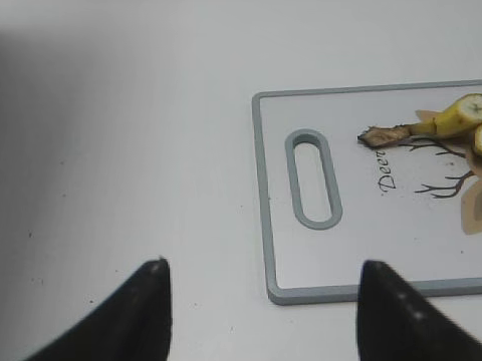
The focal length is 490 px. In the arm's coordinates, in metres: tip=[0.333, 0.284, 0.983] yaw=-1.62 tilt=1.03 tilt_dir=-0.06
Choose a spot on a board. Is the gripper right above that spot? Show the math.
Board: at (278, 242)
Spot straight below the gripper: below the picture
Error right in the picture ≈ 0.021 m
Error up in the picture ≈ 0.148 m
Picture right, in the arm's axes = (cos(yaw), sin(yaw)) = (cos(-1.62), sin(-1.62)) = (-0.049, -0.999)
Picture up, in the arm's axes = (-sin(yaw), cos(yaw)) = (0.999, -0.049)
Move = error right × picture right + error up × picture up = 0.021 × (-0.049, -0.999) + 0.148 × (0.999, -0.049) = (0.147, -0.028) m
New position = tip + move = (0.333, 0.284) + (0.147, -0.028) = (0.480, 0.256) m
Distance to move = √(0.147² + (-0.028)²) = 0.150 m
Lined up (within 0.02 m)? 0.150 ≥ 0.02, so no
